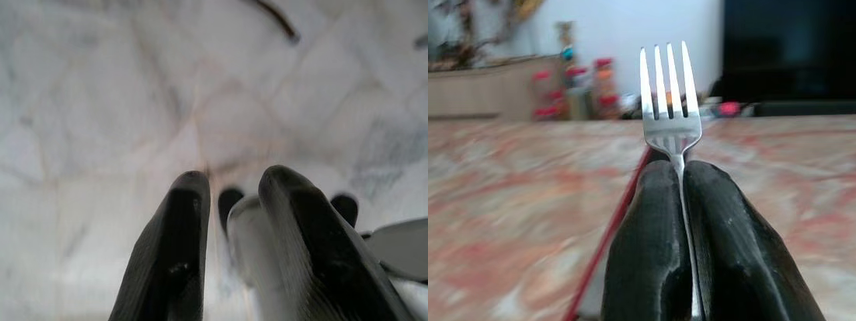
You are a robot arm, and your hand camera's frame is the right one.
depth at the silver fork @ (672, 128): 4.9 inches
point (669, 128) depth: 4.9 inches
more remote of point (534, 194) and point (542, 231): point (534, 194)
